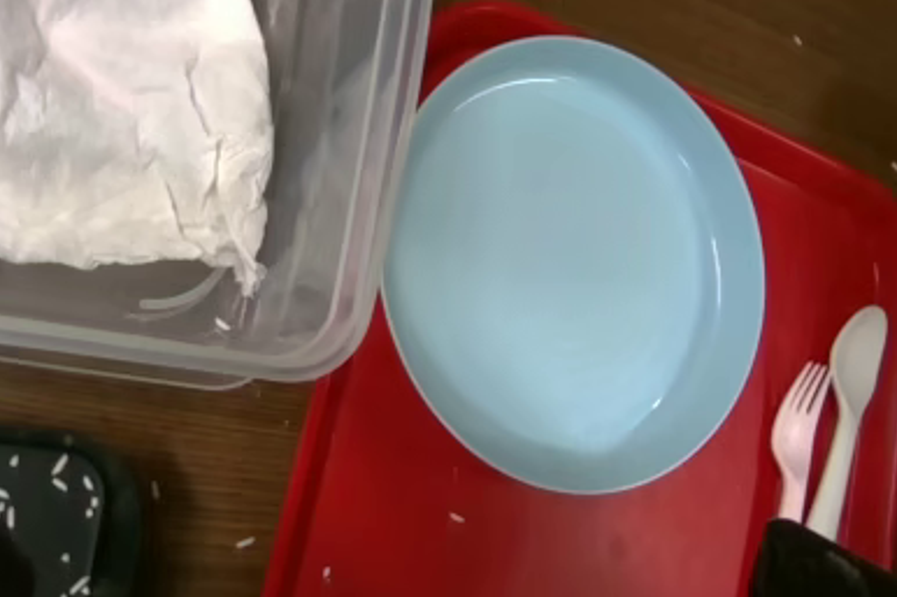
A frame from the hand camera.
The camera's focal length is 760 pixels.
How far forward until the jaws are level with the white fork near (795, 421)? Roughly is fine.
Still 9 inches.
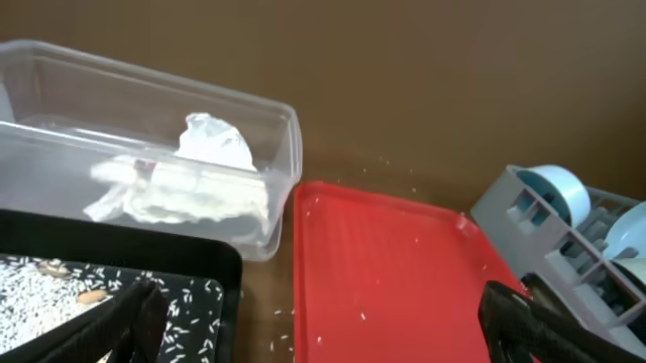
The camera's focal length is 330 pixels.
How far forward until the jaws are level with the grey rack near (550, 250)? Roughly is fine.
Still 10 inches.
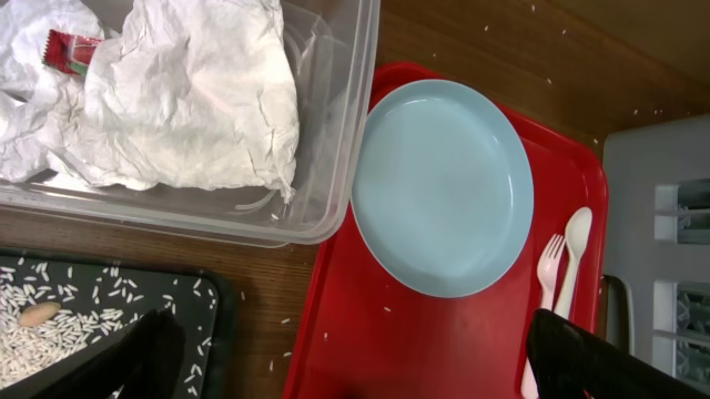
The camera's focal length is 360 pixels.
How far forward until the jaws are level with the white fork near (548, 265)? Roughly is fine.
Still 9 inches.
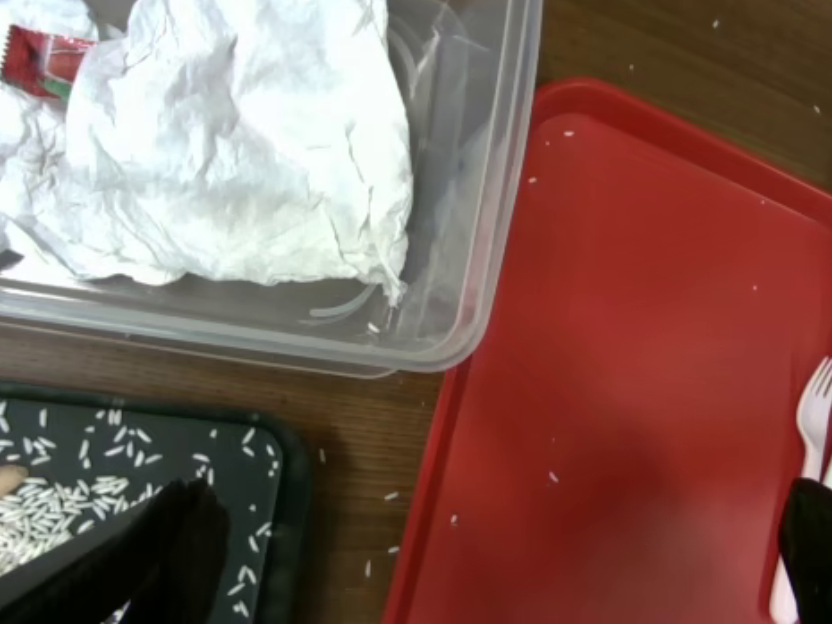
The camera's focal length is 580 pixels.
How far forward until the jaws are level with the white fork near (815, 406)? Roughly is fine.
Still 9 inches.
